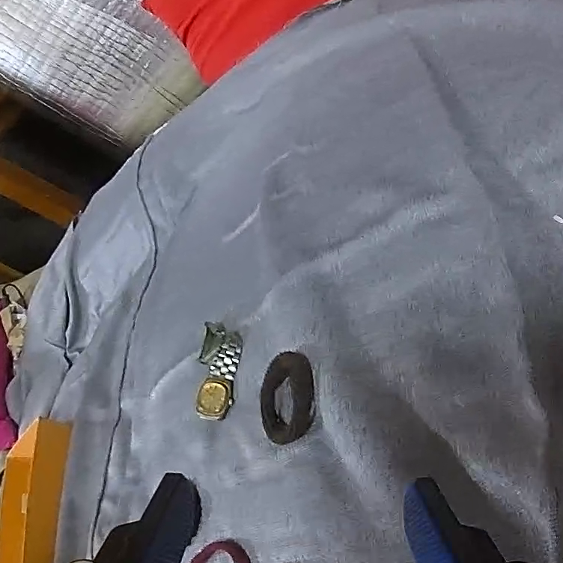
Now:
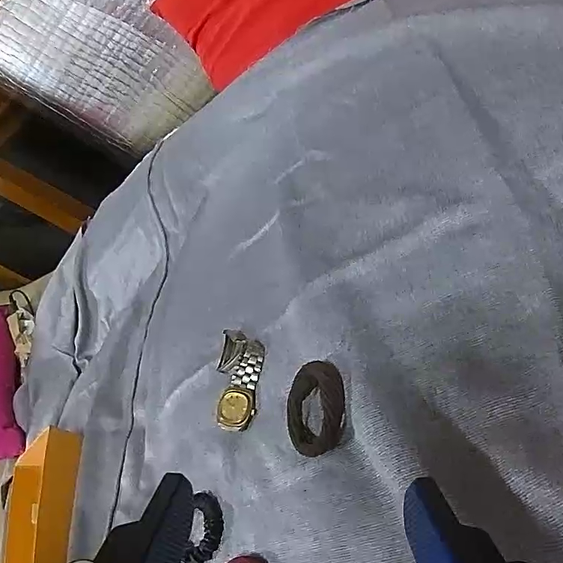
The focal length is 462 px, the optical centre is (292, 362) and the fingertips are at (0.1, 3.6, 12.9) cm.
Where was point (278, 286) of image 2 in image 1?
[258, 277]
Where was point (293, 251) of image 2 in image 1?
[272, 243]
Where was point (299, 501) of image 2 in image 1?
[272, 489]
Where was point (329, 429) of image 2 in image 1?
[299, 417]
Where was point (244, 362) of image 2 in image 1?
[223, 353]
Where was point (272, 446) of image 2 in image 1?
[248, 435]
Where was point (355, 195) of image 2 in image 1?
[335, 186]
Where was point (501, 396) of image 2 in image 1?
[463, 385]
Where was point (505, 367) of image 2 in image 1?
[468, 356]
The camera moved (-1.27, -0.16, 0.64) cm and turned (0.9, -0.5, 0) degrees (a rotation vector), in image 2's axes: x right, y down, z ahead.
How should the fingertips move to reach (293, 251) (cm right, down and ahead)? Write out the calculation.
Same point in image 1: (272, 243)
Lens distortion: small
With the camera's turn undone = (272, 243) rotated by (-0.9, 0.5, 0) degrees = (276, 251)
Shift in x = 276 - 293 = -17 px
Pixels from centre = 276 - 292 = -16 px
Depth = (focal length × move right - pixels from centre × move ahead) / shift = (462 × (-1.27) - (-16) × 0.64) / (-17) = (-586.74 - (-10.24)) / (-17) = -576.5 / (-17) = 33.9 cm
Right of the camera ≈ 0.0 cm
Down from the camera ≈ -8.3 cm
Offset = (right, down, depth) - fingertips = (0.0, -8.3, 33.9) - (0.1, 3.6, 12.9) = (-0.1, -11.9, 21.0) cm
Between the fingers? no
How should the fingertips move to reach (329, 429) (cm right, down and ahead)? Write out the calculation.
Same point in image 1: (299, 417)
Lens distortion: small
With the camera's turn undone = (299, 417) rotated by (-0.9, 0.5, 0) degrees = (303, 424)
Shift in x = 303 - 329 = -26 px
Pixels from centre = 303 - 292 = 11 px
Depth = (focal length × move right - pixels from centre × move ahead) / shift = (462 × (-1.27) - 11 × 0.64) / (-26) = (-586.74 - 7.04) / (-26) = -593.78 / (-26) = 22.8 cm
Right of the camera = (x - centre x) × depth / focal length = (329 - 292) × 22.8 / 462 = 1.8 cm
Down from the camera = (y - centre y) × depth / focal length = (429 - 362) × 22.8 / 462 = 3.3 cm
Offset = (right, down, depth) - fingertips = (1.8, 3.3, 22.8) - (0.1, 3.6, 12.9) = (1.7, -0.3, 9.9) cm
Between the fingers? no
